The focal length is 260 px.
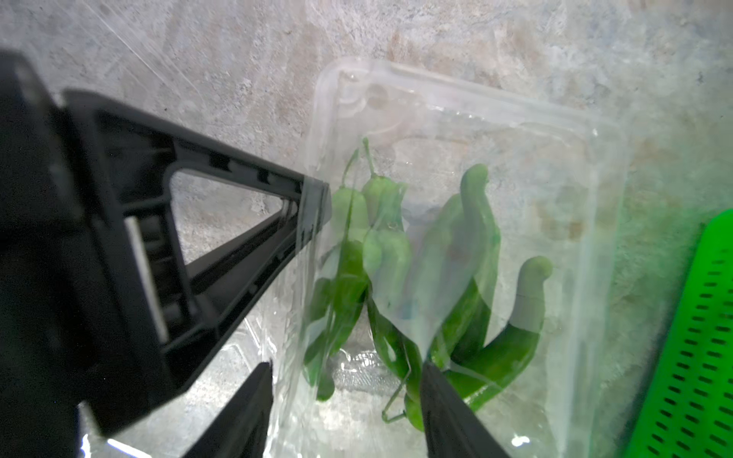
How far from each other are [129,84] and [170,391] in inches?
6.92

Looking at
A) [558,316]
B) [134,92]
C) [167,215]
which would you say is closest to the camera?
[167,215]

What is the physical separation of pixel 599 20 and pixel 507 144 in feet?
0.38

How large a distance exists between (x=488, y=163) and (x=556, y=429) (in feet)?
0.57

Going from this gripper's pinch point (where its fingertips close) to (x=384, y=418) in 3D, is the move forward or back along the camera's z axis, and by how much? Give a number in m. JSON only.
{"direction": "forward", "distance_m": 0.068}

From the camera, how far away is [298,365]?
0.522 ft

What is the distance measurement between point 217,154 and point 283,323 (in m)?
0.12

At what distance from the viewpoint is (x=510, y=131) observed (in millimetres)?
178

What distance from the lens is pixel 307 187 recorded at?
0.10 m

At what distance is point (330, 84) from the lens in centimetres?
16.7

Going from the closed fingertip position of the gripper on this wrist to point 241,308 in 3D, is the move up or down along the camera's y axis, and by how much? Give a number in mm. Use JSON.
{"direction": "up", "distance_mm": 27}

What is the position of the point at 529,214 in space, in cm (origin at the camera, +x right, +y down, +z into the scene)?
(12.3, -0.9, 17.8)

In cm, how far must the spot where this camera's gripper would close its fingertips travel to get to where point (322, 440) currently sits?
9.8

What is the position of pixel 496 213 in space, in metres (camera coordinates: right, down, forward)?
(0.098, -0.010, 0.175)

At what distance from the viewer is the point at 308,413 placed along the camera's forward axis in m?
0.16

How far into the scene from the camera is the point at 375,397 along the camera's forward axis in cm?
16.3

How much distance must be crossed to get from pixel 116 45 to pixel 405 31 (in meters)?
0.18

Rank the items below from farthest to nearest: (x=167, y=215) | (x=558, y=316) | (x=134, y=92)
(x=558, y=316) > (x=134, y=92) > (x=167, y=215)

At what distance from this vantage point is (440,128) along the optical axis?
0.569ft

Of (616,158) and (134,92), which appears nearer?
(134,92)

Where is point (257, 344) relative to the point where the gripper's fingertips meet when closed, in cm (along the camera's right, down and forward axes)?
(-5.9, 1.5, 6.2)

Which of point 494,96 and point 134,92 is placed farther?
point 494,96

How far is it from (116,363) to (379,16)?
0.21 meters

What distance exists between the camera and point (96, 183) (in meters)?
0.05

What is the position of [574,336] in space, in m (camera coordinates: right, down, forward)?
(0.154, 0.069, 0.178)

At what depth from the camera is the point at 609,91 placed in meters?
0.19
